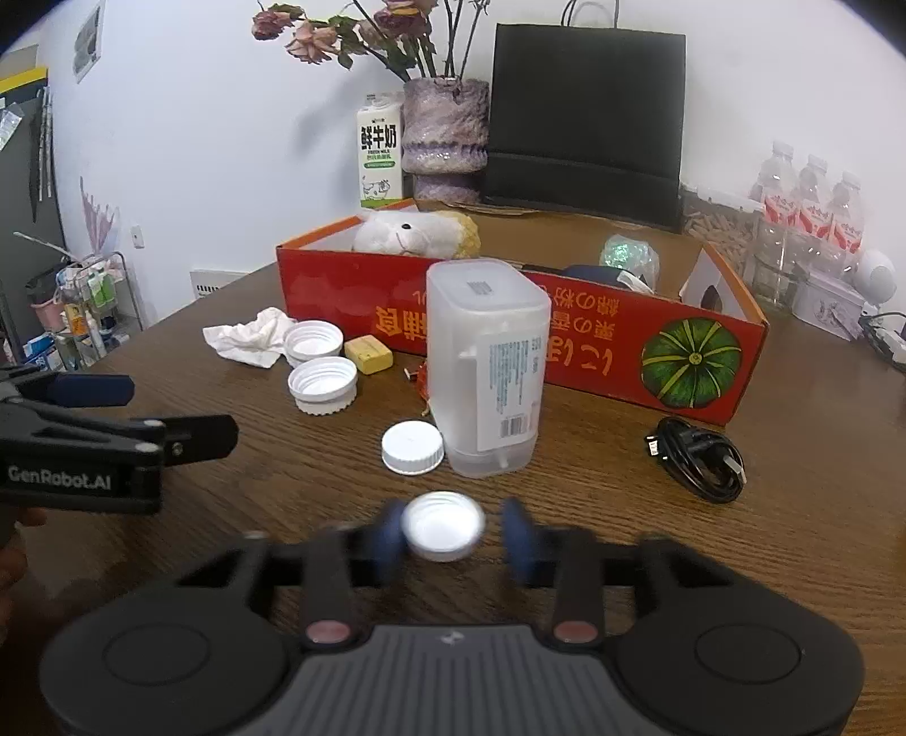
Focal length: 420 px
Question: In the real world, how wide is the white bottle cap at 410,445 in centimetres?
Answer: The white bottle cap at 410,445: about 2.9cm.

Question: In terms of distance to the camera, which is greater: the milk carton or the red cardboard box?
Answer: The milk carton is further away.

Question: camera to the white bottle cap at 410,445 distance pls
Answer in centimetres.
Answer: The camera is 19.7cm from the white bottle cap at 410,445.

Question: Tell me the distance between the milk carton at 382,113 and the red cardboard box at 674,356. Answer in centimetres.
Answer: Close to 57.9cm.

